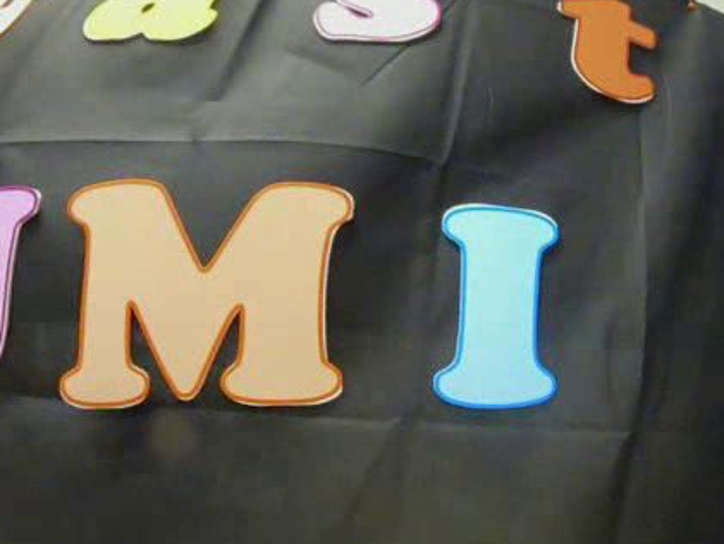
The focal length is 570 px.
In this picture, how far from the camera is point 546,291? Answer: 74.9 cm
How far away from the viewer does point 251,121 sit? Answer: 74.1 cm
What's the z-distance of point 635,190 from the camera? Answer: 81.5 cm
